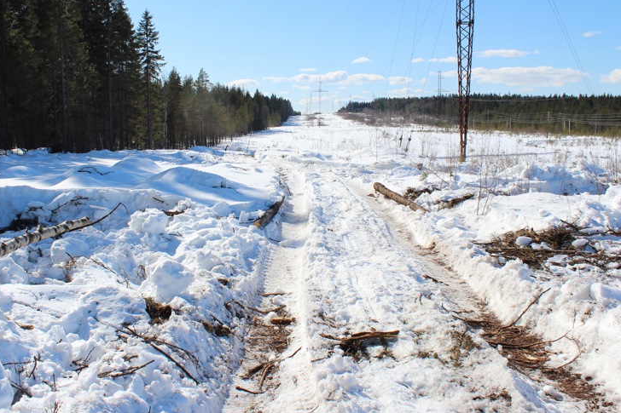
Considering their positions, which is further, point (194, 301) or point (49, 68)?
point (49, 68)

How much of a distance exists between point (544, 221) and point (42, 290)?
26.3 feet

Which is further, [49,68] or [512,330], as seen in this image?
[49,68]

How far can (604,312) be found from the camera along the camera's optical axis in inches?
181

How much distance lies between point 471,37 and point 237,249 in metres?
16.5

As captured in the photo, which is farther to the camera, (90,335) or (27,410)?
(90,335)

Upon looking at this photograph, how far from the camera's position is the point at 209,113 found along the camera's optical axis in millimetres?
60886

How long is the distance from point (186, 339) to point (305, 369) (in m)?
1.26

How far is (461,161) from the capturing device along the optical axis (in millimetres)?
19337

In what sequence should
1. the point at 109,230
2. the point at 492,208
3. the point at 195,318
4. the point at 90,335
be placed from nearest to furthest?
the point at 90,335, the point at 195,318, the point at 109,230, the point at 492,208

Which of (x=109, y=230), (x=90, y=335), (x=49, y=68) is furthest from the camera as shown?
(x=49, y=68)

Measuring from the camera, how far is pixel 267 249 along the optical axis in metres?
7.79

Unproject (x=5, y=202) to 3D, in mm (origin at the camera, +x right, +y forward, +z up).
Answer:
(-5829, 7308, 82)

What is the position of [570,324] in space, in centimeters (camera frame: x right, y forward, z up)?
(282, 475, -128)

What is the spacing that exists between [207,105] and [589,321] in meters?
60.8

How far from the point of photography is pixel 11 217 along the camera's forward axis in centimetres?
709

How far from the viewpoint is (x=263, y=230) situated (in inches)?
354

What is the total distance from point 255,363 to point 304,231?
5.04 metres

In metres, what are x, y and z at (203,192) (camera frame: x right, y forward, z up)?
(-3.01, 11.09, 0.42)

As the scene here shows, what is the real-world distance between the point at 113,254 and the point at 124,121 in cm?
3614

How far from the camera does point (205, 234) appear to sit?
7.52 meters

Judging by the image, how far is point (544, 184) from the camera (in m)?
12.1

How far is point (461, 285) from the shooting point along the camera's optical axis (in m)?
6.38
